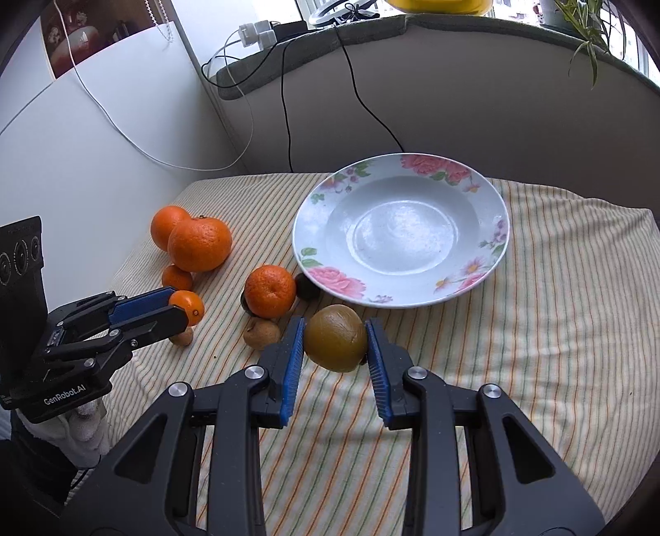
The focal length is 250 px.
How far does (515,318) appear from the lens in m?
0.139

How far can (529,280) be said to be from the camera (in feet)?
0.498

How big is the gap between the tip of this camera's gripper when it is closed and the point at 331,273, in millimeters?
58

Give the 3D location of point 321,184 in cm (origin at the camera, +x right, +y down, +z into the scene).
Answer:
(-1.1, -7.4, 24.1)

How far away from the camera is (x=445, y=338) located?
5.91 inches

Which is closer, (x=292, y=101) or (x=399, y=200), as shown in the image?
(x=399, y=200)

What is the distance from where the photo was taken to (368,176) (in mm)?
246

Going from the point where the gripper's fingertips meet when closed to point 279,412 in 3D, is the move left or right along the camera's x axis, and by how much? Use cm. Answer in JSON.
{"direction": "left", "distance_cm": 1.7}

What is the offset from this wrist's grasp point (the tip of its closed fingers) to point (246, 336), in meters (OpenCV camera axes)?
(-0.064, 0.019, 0.044)

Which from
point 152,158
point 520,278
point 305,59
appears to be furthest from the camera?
point 152,158

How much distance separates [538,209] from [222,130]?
0.638 metres

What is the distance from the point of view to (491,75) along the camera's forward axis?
0.243m

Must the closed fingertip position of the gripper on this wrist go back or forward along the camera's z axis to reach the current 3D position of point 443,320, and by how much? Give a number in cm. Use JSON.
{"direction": "forward", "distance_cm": 3.0}

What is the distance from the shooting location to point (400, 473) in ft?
0.331

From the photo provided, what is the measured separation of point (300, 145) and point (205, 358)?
45.2 centimetres

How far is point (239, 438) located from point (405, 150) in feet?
1.564

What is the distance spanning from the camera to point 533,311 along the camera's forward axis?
13.6 cm

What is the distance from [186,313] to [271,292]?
0.060 meters

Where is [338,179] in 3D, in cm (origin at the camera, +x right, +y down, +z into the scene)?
(0.6, -8.1, 24.5)

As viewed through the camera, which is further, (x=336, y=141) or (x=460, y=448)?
(x=336, y=141)

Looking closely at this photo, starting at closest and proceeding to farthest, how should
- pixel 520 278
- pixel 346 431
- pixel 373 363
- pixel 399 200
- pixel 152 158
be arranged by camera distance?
pixel 373 363
pixel 346 431
pixel 520 278
pixel 399 200
pixel 152 158

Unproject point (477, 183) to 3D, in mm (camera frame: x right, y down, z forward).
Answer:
(128, -68, 190)

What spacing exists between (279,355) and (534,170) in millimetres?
489

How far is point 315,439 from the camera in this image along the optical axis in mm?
127

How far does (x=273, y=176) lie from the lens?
13.80 inches

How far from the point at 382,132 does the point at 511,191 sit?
0.905ft
